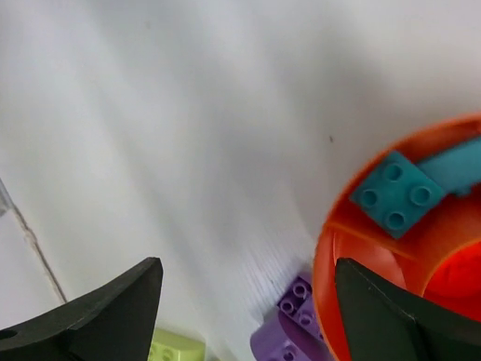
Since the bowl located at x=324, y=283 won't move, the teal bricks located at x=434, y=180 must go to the left in the image to meet it.
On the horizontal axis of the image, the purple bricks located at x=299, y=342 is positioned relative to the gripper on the right.
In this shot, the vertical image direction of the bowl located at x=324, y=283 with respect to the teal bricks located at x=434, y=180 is down.
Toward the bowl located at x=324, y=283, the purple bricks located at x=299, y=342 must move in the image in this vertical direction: up.
